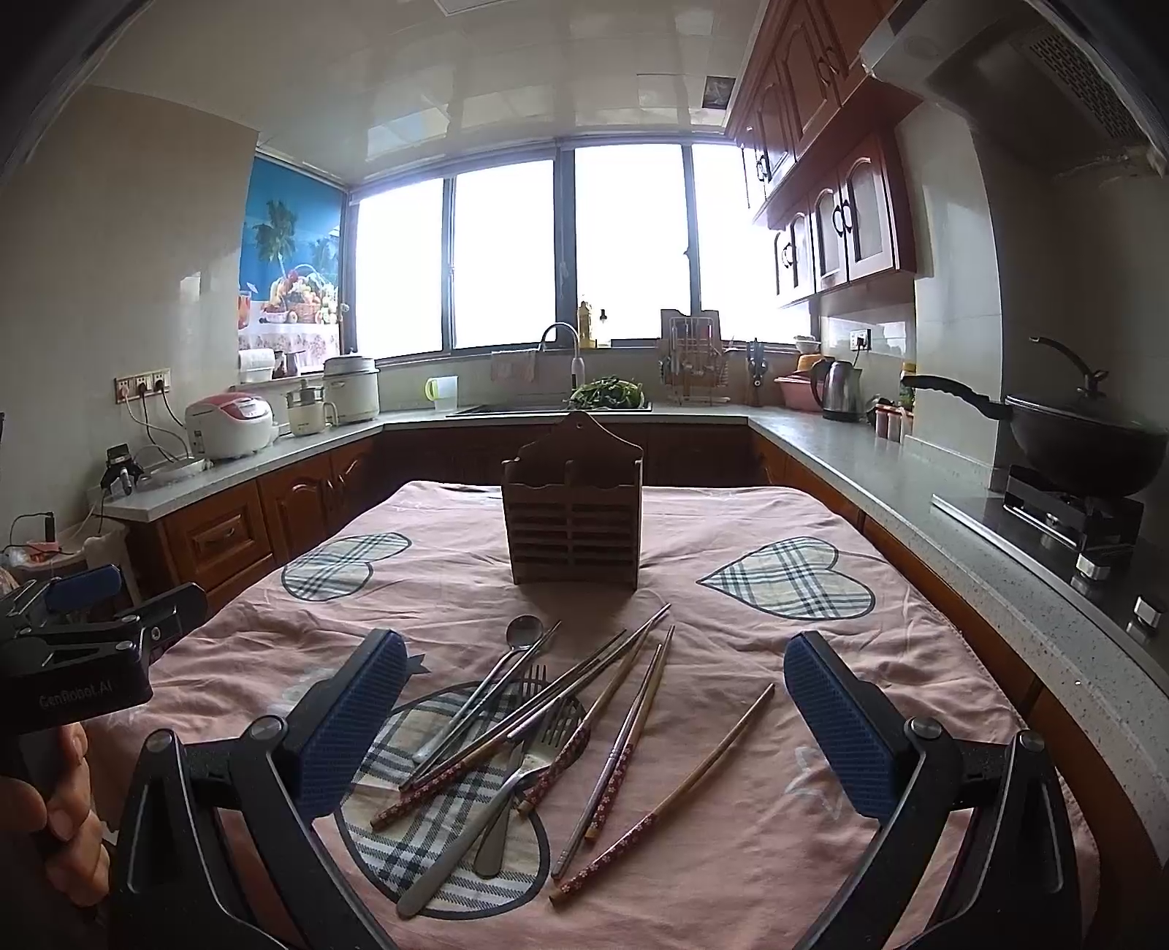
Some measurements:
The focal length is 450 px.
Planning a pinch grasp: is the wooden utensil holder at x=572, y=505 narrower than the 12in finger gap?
yes
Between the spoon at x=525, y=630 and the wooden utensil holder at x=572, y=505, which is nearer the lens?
The spoon, by the look of it.
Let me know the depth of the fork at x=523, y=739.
Estimated at 27.4cm.
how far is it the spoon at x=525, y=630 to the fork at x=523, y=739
13.3cm
